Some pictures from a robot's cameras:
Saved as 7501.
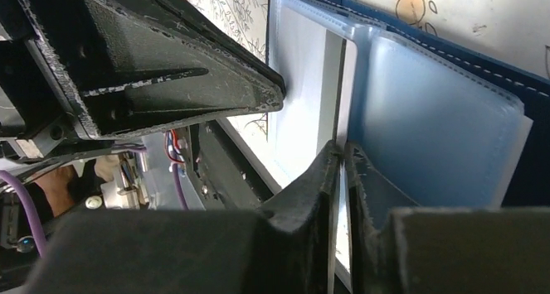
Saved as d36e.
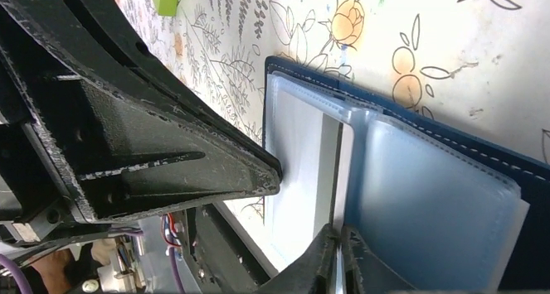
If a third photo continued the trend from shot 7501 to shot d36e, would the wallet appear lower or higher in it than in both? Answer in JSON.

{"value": "lower"}

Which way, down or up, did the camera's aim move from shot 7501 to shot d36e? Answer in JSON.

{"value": "up"}

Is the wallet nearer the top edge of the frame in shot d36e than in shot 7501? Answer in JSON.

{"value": "no"}

